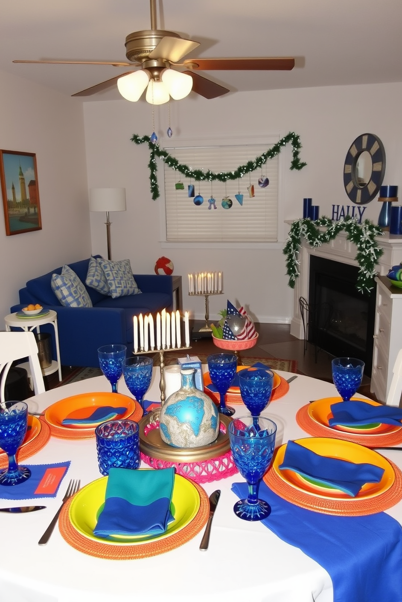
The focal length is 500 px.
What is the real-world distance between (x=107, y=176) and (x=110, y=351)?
465cm

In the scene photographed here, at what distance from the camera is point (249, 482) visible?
117cm

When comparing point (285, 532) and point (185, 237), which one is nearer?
point (285, 532)

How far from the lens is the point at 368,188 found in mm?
5361

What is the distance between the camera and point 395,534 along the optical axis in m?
1.10

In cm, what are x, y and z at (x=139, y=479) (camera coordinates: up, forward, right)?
(-44, 123, -15)

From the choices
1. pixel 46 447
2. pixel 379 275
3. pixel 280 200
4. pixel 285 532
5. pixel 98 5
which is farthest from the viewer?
pixel 280 200

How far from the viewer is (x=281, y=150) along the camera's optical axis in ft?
18.4

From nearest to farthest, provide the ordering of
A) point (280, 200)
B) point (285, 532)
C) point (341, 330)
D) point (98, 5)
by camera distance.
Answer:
point (285, 532), point (98, 5), point (341, 330), point (280, 200)

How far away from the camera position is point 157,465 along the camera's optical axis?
1.36m

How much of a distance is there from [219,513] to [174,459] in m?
0.21

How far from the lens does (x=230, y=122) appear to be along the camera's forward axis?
5.65 meters

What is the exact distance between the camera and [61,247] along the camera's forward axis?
216 inches

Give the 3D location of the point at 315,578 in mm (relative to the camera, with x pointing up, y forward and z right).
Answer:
(-554, 988, 228)

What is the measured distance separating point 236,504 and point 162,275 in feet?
14.9

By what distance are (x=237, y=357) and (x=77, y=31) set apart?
2683 millimetres

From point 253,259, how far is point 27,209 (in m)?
2.60

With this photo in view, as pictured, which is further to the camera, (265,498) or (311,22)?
(311,22)

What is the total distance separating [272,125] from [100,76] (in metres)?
1.97

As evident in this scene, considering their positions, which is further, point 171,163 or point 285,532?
point 171,163

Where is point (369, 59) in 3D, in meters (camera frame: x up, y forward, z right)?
(2.04, 4.21, 1.42)

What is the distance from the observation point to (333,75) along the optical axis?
189 inches

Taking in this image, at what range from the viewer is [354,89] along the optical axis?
527 cm
